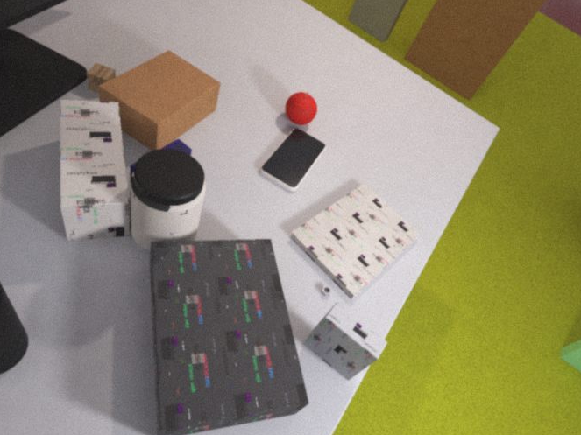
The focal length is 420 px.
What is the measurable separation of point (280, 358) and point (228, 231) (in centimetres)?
21.2

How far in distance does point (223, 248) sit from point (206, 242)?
0.070 feet

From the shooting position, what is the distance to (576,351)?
140.0cm

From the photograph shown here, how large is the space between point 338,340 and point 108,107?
435 millimetres

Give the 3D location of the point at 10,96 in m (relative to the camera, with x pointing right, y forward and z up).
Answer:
(-0.410, 0.613, 0.177)

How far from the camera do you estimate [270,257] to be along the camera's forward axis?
1.727 ft

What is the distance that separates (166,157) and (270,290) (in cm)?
19.9

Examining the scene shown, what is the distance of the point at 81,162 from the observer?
1.660 ft

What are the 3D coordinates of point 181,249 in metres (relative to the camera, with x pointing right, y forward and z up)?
(-0.130, 0.496, -0.039)

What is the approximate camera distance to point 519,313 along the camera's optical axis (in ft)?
4.991

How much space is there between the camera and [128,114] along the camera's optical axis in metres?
0.617

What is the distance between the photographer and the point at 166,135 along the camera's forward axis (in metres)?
0.640

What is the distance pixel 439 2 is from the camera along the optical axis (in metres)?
2.206

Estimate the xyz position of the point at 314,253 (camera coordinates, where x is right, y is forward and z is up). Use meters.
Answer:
(0.034, 0.601, -0.052)

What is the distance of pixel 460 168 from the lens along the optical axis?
2.823 ft

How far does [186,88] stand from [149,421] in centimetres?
48.0

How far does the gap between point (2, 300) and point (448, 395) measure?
123.4 centimetres

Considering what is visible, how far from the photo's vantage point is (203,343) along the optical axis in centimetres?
43.6
